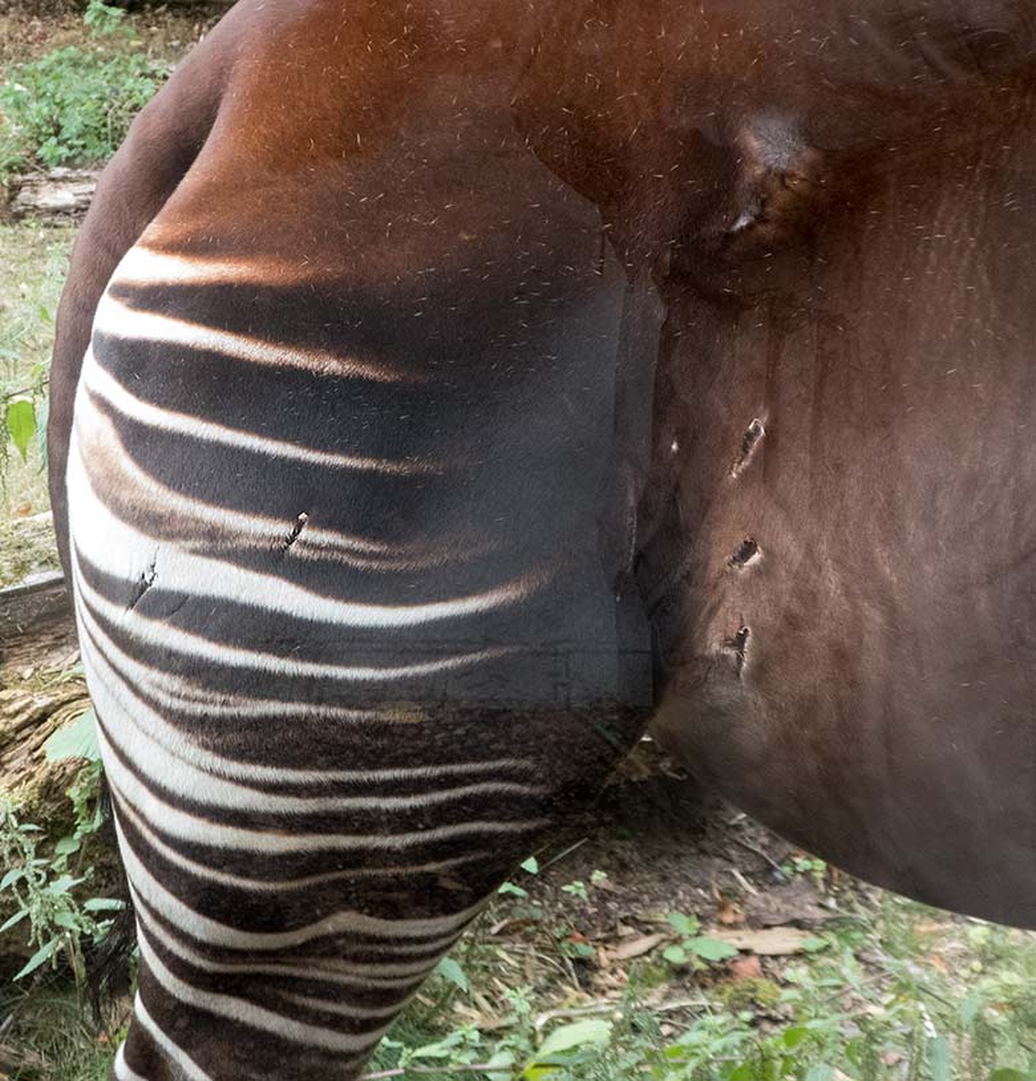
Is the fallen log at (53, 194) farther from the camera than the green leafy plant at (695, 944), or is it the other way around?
fallen log
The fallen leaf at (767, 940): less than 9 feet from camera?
Yes
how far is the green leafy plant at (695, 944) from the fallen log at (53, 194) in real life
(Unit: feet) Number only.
5.4
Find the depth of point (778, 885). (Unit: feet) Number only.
7.1
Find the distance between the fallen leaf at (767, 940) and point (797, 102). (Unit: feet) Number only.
2.8
